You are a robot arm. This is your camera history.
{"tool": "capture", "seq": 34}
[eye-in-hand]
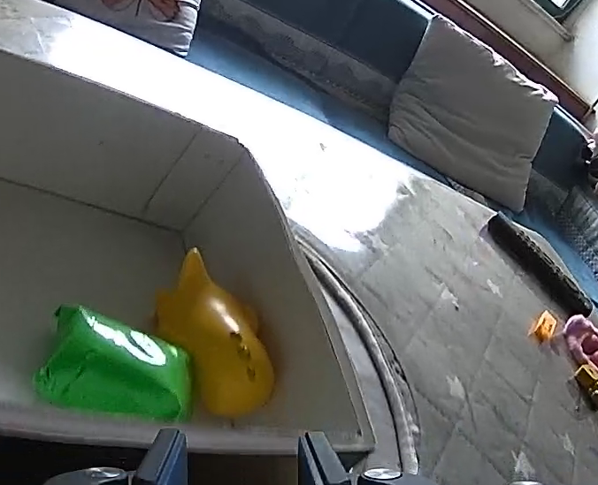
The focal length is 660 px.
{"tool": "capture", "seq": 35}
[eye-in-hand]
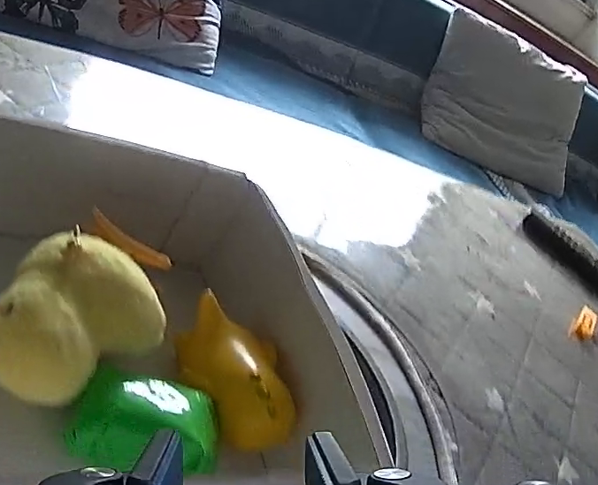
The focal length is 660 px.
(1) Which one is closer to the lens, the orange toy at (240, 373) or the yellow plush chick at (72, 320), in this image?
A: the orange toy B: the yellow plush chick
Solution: B: the yellow plush chick
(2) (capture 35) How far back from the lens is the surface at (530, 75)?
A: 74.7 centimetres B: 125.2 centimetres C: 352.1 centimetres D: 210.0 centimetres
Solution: D: 210.0 centimetres
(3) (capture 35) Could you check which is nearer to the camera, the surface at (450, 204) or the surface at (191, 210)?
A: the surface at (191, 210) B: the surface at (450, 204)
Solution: A: the surface at (191, 210)
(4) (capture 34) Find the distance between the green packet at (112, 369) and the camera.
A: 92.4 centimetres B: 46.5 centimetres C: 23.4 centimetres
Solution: C: 23.4 centimetres
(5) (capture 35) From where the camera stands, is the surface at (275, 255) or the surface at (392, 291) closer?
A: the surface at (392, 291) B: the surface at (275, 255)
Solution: B: the surface at (275, 255)
